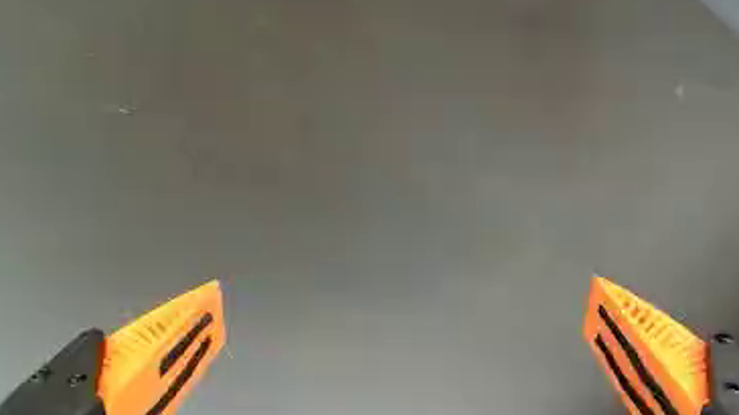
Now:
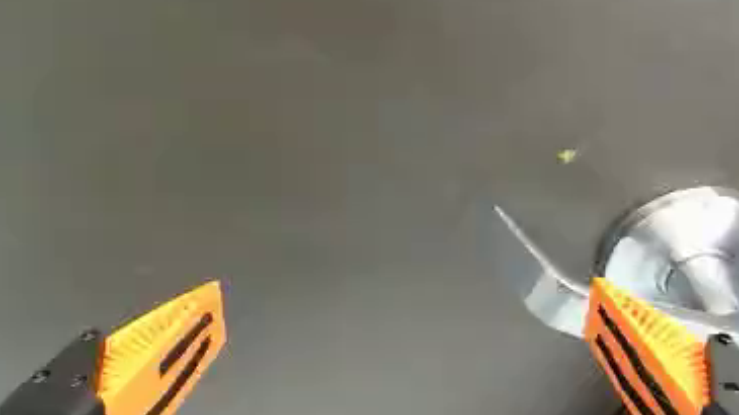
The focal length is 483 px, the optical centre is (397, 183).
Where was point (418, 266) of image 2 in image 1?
[533, 84]
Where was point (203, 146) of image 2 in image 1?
out of view
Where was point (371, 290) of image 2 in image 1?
[456, 132]
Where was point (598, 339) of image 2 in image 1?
on the gripper
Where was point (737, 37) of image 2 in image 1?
out of view
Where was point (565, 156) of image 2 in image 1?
out of view
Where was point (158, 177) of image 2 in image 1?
out of view
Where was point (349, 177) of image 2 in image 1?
out of view
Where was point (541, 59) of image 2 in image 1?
out of view
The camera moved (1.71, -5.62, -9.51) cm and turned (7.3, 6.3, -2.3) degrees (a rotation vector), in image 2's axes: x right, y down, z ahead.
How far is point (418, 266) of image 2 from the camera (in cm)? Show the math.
Same point in image 1: (533, 84)
Lens distortion: small
Corrected for the turn = (533, 84) rotated by (-7.3, -6.3, 2.3) degrees = (478, 153)
Disparity in y = 153 − 266 = -113 px
Pixels from centre = 153 − 183 = -30 px
Depth = (focal length × move down − pixels from centre × move ahead) / disparity = (483 × (-5.62) − (-30) × (-9.51)) / (-113) = (-2714.46 − 285.3) / (-113) = -2999.76 / (-113) = 26.5 cm
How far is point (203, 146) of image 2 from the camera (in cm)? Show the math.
Same point in image 1: out of view, so can't triangulate
Depth by eye ≈ 22.5 cm
